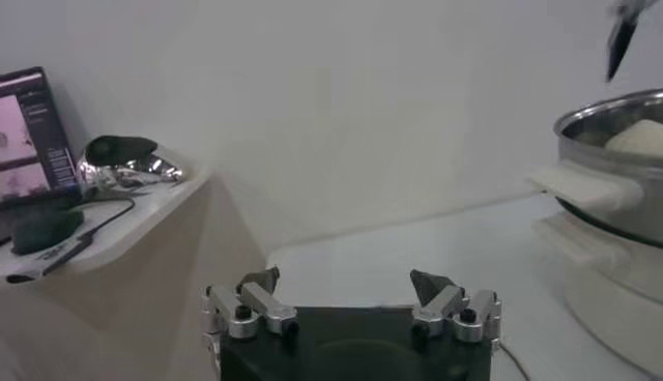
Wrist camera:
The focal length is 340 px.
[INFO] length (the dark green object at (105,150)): 12 centimeters
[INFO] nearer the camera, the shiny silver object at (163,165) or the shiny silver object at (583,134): the shiny silver object at (583,134)
